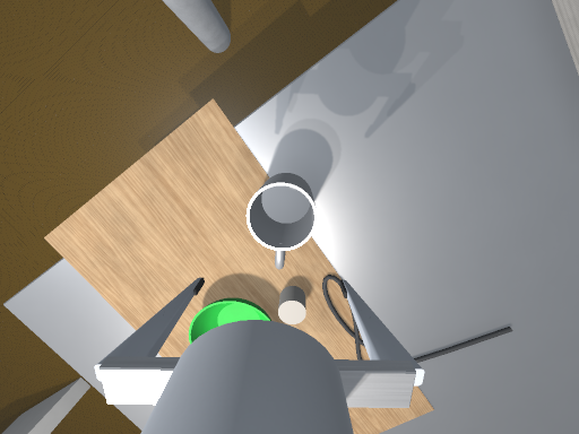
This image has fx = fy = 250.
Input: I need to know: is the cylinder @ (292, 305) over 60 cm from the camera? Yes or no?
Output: no
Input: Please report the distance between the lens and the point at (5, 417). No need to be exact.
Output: About 133 cm.
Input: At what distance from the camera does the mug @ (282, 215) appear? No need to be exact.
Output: Its depth is about 33 cm.
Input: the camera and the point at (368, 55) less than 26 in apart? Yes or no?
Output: yes
